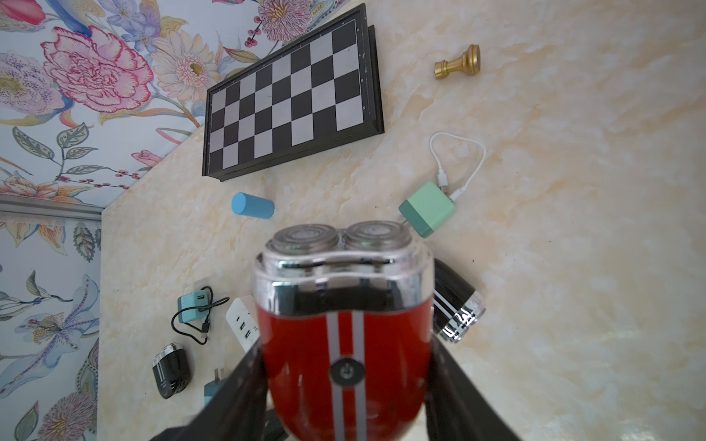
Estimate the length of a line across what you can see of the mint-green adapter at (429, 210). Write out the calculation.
Actual size ≈ 4.3 cm
Endpoints: (414, 193), (441, 225)
Size in pixels = √((441 − 414)² + (225 − 193)²) = 42 px
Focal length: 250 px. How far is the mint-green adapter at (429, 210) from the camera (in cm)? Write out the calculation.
Distance from the camera = focal length × actual size ÷ size in pixels = 250 × 4.3 ÷ 42 = 25.6 cm
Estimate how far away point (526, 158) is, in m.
0.25
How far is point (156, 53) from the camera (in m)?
0.40
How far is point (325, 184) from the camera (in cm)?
35.8
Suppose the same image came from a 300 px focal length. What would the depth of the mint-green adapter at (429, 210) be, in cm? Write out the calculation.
Distance from the camera = focal length × actual size ÷ size in pixels = 300 × 4.3 ÷ 42 = 30.7 cm
